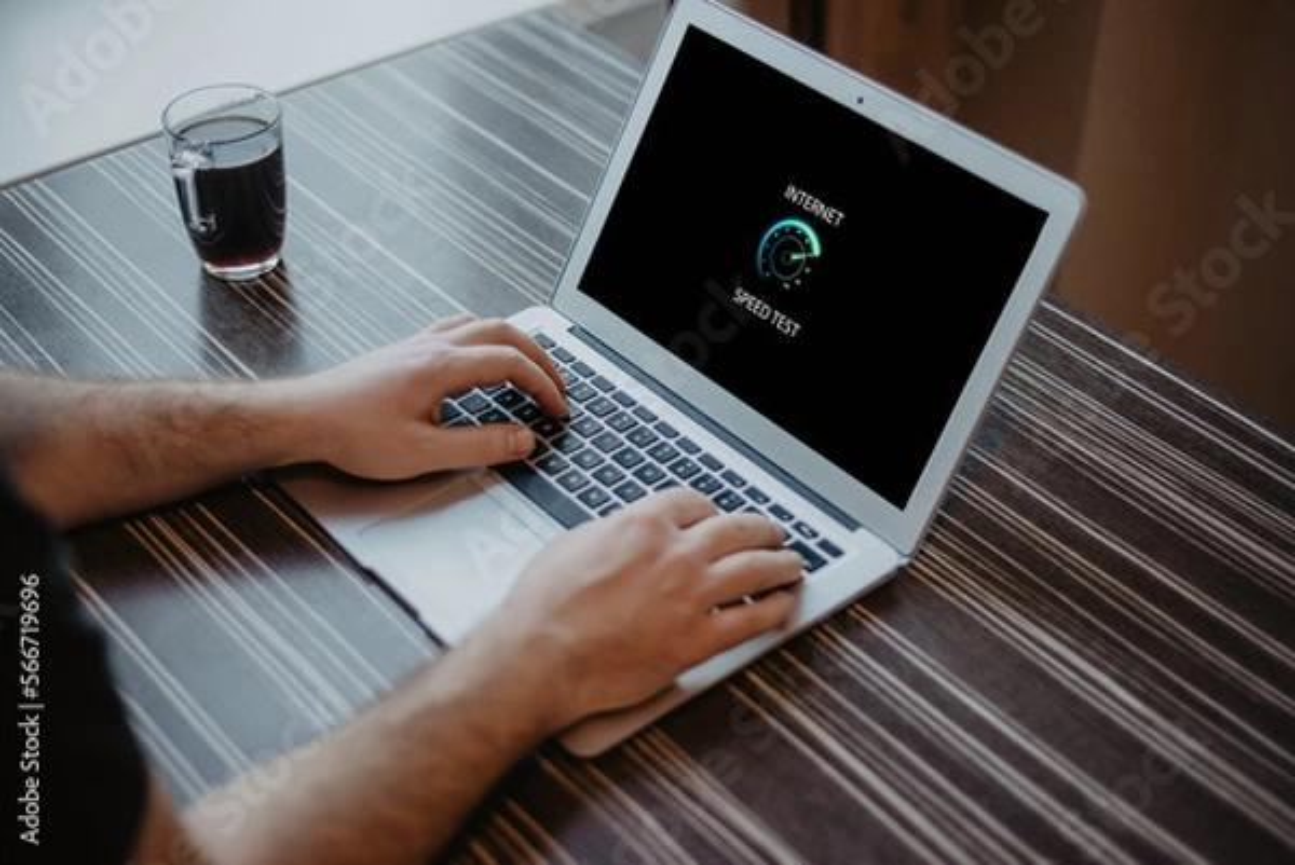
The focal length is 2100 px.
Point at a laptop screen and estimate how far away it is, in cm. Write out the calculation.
Location: (810, 262)
Edges: (646, 128), (961, 387)
Apparent size = sqrt((961 - 646)**2 + (387 - 128)**2) = 408 px
Real size ~ 22.5 cm
Depth = focal length * real size / apparent size = 2100 * 22.5 / 408 = 115.8 cm
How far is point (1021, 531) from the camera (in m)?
1.15
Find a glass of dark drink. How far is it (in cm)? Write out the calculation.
Location: (229, 175)
Edges: (216, 85), (244, 279)
Apparent size = sqrt((244 - 216)**2 + (279 - 85)**2) = 196 px
Real size ~ 12.2 cm
Depth = focal length * real size / apparent size = 2100 * 12.2 / 196 = 130.7 cm
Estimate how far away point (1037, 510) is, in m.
1.16
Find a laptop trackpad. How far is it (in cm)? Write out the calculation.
Location: (456, 553)
Edges: (387, 583), (534, 514)
Apparent size = sqrt((534 - 387)**2 + (583 - 514)**2) = 162 px
Real size ~ 8.6 cm
Depth = focal length * real size / apparent size = 2100 * 8.6 / 162 = 111.5 cm
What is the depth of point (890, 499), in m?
1.12
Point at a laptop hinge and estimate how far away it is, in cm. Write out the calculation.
Location: (717, 430)
Edges: (573, 326), (857, 529)
Apparent size = sqrt((857 - 573)**2 + (529 - 326)**2) = 349 px
Real size ~ 19.5 cm
Depth = focal length * real size / apparent size = 2100 * 19.5 / 349 = 117.3 cm
